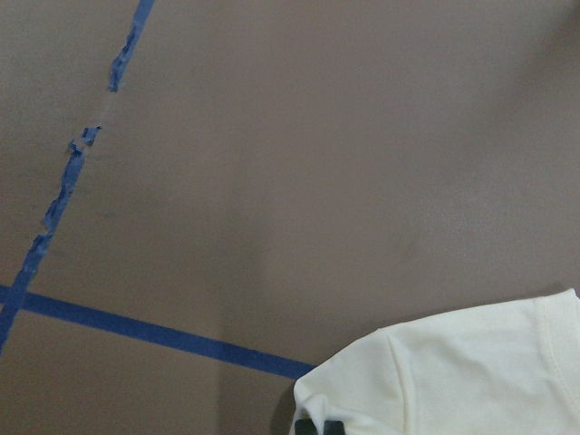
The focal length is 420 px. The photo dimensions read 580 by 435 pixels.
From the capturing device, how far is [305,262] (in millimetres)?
264

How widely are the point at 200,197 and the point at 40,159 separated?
104mm

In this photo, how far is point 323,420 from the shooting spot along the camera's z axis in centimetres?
21.8

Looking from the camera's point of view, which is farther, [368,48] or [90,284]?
[368,48]

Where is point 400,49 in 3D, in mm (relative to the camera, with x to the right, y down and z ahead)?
(83, -130, 320)

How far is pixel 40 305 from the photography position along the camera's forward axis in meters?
0.241

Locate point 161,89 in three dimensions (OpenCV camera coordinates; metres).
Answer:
(-0.088, -0.090, 0.290)

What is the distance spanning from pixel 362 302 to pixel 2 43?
0.299m

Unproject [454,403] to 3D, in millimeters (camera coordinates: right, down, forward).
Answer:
(96, 108, 247)

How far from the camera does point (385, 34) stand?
322mm

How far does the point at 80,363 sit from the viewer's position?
0.234 metres

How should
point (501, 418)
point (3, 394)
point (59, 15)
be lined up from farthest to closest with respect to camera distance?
1. point (59, 15)
2. point (501, 418)
3. point (3, 394)

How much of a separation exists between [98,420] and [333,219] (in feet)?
0.581

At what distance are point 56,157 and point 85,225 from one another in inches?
1.99

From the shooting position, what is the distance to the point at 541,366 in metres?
0.259

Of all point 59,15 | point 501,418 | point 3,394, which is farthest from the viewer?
point 59,15

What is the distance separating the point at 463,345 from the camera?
0.258m

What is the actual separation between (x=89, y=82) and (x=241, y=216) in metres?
0.140

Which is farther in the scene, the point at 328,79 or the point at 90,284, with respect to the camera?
the point at 328,79

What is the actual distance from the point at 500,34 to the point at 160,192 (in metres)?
0.289

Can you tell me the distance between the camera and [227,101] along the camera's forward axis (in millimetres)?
292

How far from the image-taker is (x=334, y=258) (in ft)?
0.875
